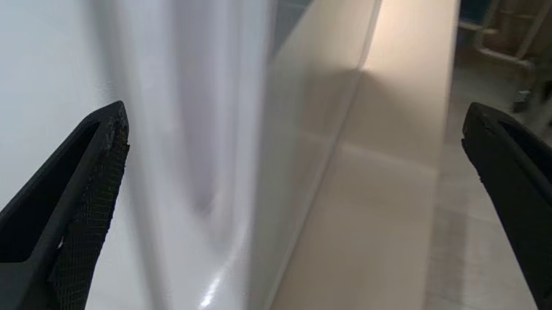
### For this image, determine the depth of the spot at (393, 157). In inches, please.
18.3 inches.

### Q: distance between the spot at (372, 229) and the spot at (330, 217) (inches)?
1.4 inches.

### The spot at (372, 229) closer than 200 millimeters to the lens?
No.

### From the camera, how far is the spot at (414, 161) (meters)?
0.465 meters.

